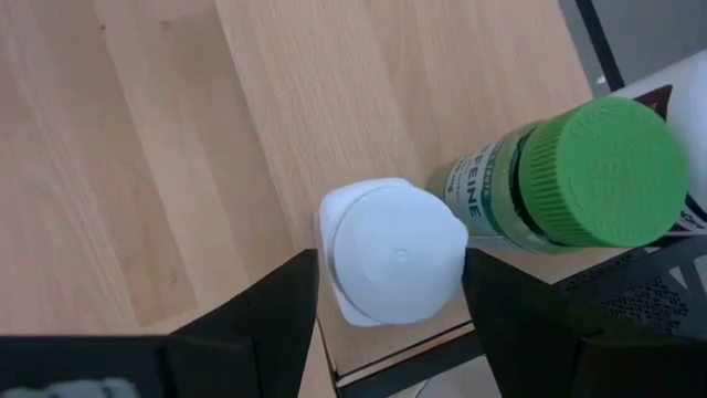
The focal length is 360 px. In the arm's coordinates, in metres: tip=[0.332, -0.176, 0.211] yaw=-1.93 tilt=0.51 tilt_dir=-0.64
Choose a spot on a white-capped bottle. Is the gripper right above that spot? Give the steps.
White-capped bottle: at (392, 254)
Spot straight below the gripper: (390, 262)
Error right in the picture ≈ -0.001 m
Error up in the picture ≈ 0.003 m
Picture right, in the arm's axes = (cos(yaw), sin(yaw)) = (cos(-1.93), sin(-1.93)) = (-0.352, -0.936)
Picture up, in the arm's axes = (-sin(yaw), cos(yaw)) = (0.936, -0.352)
Move = error right · picture right + error up · picture up = -0.001 · (-0.352, -0.936) + 0.003 · (0.936, -0.352) = (0.003, 0.000) m
Target = tip + move = (0.332, -0.176) + (0.003, 0.000) = (0.335, -0.176) m
Distance to move = √(0.003² + 0.000²) = 0.003 m
Lined up (within 0.02 m)? 0.003 < 0.02, so yes
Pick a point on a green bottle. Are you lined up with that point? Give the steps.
Green bottle: at (563, 176)
Spot straight below the gripper: (390, 262)
Error right in the picture ≈ 0.048 m
Error up in the picture ≈ 0.026 m
Picture right, in the arm's axes = (cos(yaw), sin(yaw)) = (cos(-1.93), sin(-1.93)) = (-0.352, -0.936)
Picture up, in the arm's axes = (-sin(yaw), cos(yaw)) = (0.936, -0.352)
Move = error right · picture right + error up · picture up = 0.048 · (-0.352, -0.936) + 0.026 · (0.936, -0.352) = (0.007, -0.054) m
Target = tip + move = (0.332, -0.176) + (0.007, -0.054) = (0.339, -0.230) m
Distance to move = √(0.007² + (-0.054)²) = 0.054 m
Lined up (within 0.02 m)? 0.054 ≥ 0.02, so no
